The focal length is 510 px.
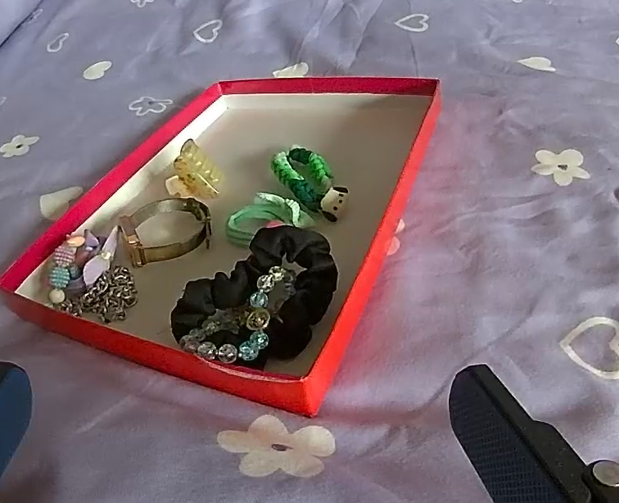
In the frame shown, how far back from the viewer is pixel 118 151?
0.405 m

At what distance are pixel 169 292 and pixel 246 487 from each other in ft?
0.476

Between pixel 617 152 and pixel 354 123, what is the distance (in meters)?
0.206

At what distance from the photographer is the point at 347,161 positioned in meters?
0.350

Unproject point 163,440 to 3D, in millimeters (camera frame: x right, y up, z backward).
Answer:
(-53, -71, -174)

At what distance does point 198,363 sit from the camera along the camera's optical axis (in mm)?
203

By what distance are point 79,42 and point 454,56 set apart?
0.484 m

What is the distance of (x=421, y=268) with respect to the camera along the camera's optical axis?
10.30 inches

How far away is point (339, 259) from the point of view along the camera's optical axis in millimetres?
275

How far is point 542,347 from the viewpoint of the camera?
210 millimetres

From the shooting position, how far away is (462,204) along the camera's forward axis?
299mm

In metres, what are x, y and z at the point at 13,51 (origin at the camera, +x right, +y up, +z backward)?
(-0.441, 0.303, -0.623)

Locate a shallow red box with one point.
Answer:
(399, 183)

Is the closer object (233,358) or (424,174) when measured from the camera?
(233,358)

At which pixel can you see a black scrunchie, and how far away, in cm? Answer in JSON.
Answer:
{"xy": [292, 289], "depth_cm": 23.6}

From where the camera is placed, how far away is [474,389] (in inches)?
4.07

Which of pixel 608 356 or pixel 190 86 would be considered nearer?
pixel 608 356

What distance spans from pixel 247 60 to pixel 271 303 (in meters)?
0.357

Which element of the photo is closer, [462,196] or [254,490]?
[254,490]
